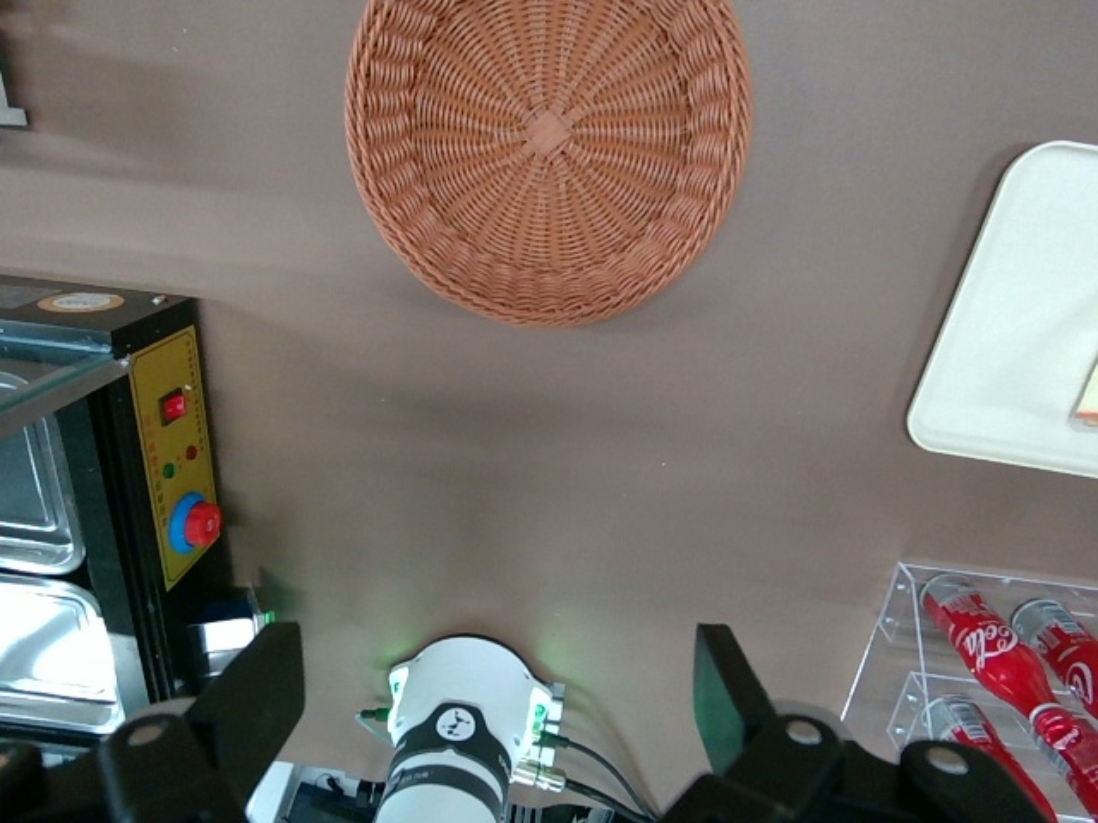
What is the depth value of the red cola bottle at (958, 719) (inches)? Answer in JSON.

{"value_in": 25.8}

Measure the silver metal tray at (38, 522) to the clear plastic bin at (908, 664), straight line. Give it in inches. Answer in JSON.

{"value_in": 34.3}

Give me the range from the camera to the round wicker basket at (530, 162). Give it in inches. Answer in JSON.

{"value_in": 20.9}

